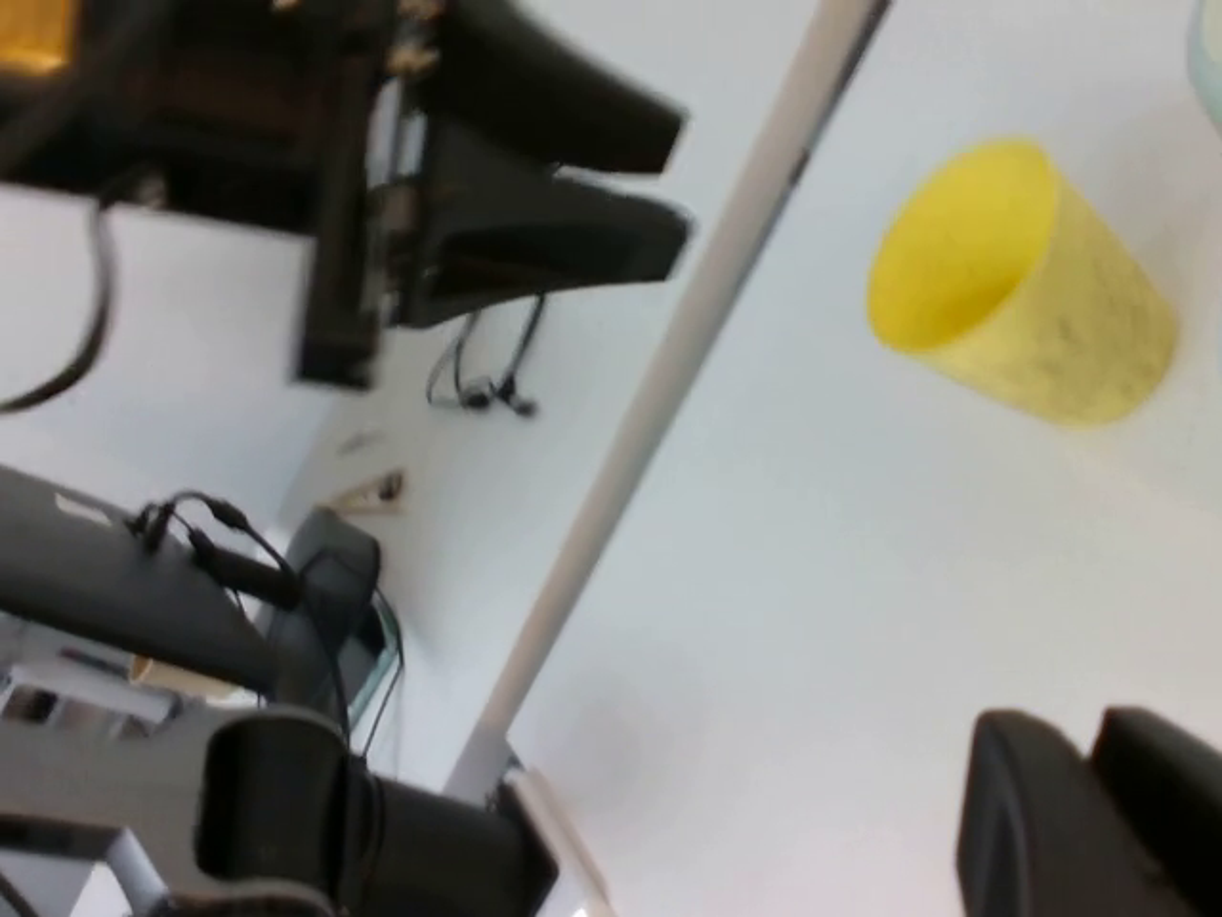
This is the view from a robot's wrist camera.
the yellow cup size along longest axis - 10.5cm
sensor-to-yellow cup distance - 37.1cm
